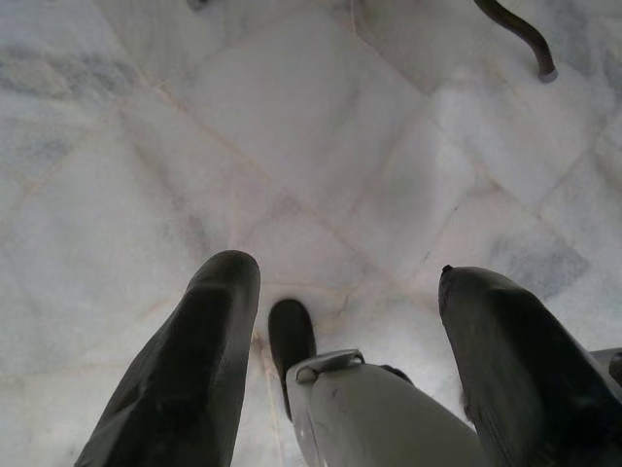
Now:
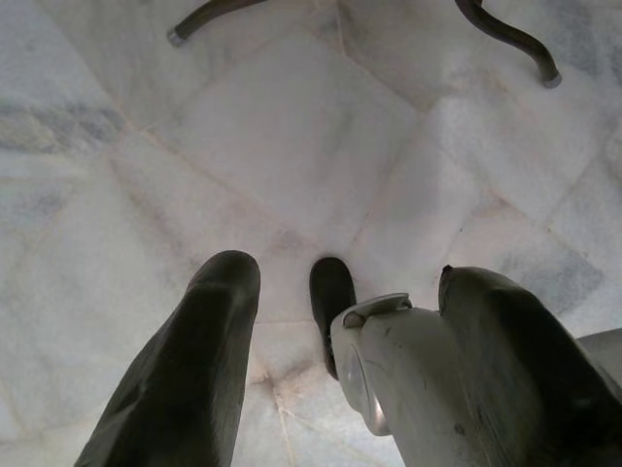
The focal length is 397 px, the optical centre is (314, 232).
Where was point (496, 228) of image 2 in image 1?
[489, 210]
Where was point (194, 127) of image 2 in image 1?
[206, 88]
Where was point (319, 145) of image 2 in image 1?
[325, 116]
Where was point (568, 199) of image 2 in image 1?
[558, 189]
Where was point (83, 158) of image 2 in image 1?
[93, 107]
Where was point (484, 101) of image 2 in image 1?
[484, 90]
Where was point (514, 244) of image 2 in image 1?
[505, 227]
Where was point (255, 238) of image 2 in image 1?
[255, 200]
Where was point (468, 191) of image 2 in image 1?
[465, 172]
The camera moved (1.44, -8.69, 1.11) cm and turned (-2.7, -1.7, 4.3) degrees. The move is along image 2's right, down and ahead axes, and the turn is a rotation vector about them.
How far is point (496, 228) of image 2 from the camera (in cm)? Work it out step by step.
Same point in image 1: (489, 210)
Lens distortion: small
Without the rotation = (489, 210) rotated by (2.7, 1.7, -4.3) degrees = (501, 177)
Shift in y = 177 - 228 = -51 px
Pixels from centre = 177 - 232 = -55 px
Depth = (focal length * move down - pixels from centre * move ahead) / shift = (397 * (-8.69) - (-55) * 1.11) / (-51) = (-3449.93 - (-61.05)) / (-51) = -3388.88 / (-51) = 66.4 cm
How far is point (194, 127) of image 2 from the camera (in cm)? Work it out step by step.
Same point in image 1: (206, 88)
Lens distortion: small
Without the rotation = (206, 88) rotated by (2.7, 1.7, -4.3) degrees = (205, 76)
Shift in y = 76 - 127 = -51 px
Pixels from centre = 76 - 232 = -156 px
Depth = (focal length * move down - pixels from centre * move ahead) / shift = (397 * (-8.69) - (-156) * 1.11) / (-51) = (-3449.93 - (-173.16)) / (-51) = -3276.77 / (-51) = 64.3 cm
